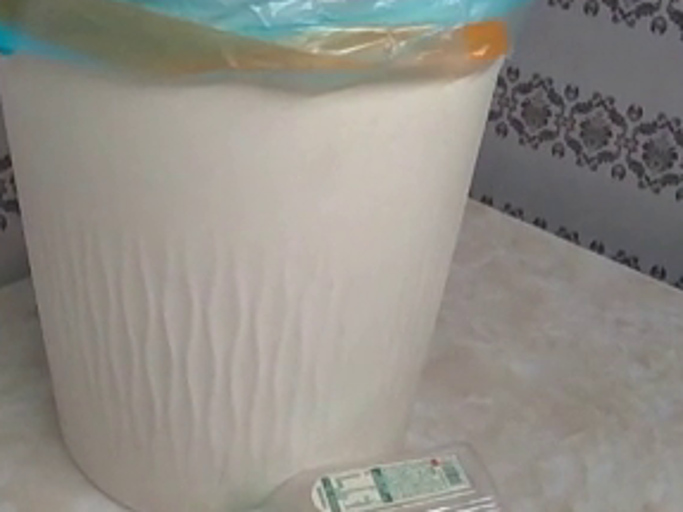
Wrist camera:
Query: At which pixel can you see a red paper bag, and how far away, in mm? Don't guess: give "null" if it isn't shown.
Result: null
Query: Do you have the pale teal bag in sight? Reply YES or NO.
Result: YES
